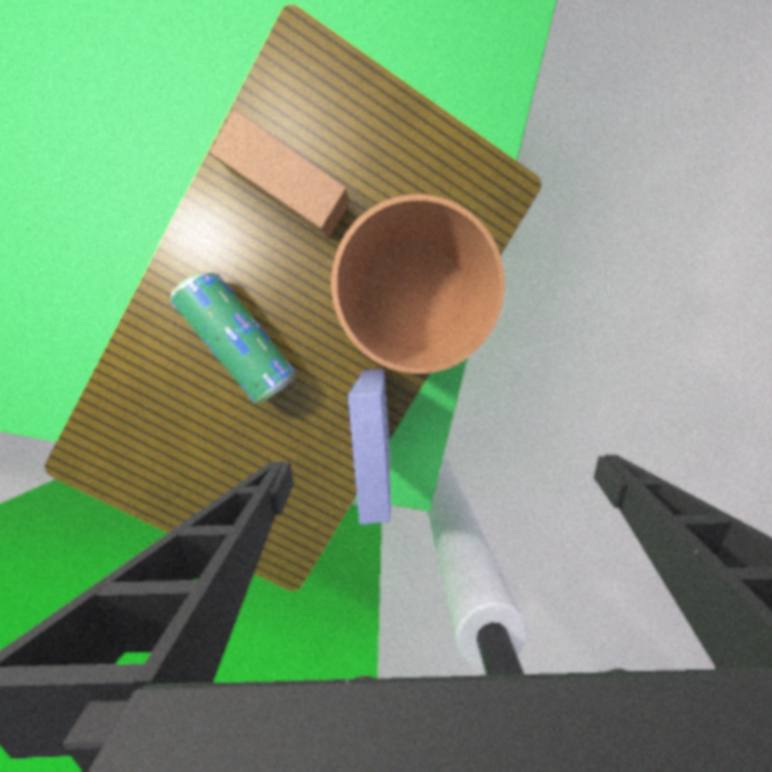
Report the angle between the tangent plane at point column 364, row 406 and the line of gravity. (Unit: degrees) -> 90 degrees
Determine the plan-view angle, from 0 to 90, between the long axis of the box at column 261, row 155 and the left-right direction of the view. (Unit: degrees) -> 33 degrees
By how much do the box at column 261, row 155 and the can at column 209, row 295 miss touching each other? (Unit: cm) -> 9.3 cm
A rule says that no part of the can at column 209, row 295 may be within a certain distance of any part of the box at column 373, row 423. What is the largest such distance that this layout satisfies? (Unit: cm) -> 6.9 cm
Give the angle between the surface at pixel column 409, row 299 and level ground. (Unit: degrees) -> 0 degrees
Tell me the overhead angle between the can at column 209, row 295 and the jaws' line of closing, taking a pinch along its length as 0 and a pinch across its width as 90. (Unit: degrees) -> 55 degrees
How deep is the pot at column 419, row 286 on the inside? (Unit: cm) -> 9.5 cm
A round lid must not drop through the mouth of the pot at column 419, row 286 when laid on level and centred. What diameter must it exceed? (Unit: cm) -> 14.2 cm
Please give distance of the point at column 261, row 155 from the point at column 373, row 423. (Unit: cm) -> 28.3 cm
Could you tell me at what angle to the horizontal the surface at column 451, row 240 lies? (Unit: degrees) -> 80 degrees
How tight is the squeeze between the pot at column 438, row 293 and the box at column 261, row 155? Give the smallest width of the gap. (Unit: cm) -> 3.8 cm
